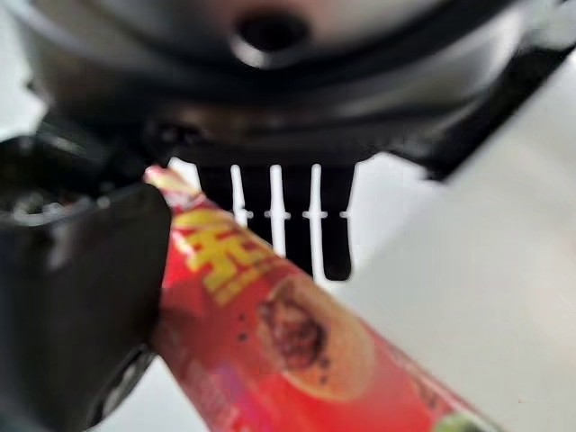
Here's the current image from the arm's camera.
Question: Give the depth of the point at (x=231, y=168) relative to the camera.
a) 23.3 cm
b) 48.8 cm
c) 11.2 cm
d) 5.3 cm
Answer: c

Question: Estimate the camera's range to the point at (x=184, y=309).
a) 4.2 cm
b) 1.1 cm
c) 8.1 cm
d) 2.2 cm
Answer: c

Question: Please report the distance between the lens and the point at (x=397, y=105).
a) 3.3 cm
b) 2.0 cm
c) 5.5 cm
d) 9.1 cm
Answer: c

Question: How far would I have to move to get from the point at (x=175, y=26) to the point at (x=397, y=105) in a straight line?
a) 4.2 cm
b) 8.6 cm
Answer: a

